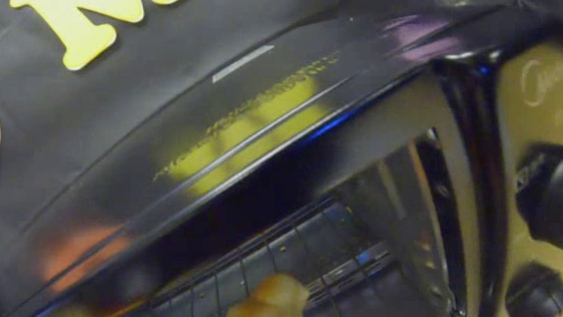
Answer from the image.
Question: What distance is the spot at (140, 50) from the camera at, in cm?
Answer: about 50.9 centimetres

Question: quick q: the spot at (148, 47) under 30 centimetres from the cam? Reply YES or NO.
Answer: NO

Question: what is distance of the spot at (27, 215) to the camera
Use cm.
Answer: about 50.2 centimetres

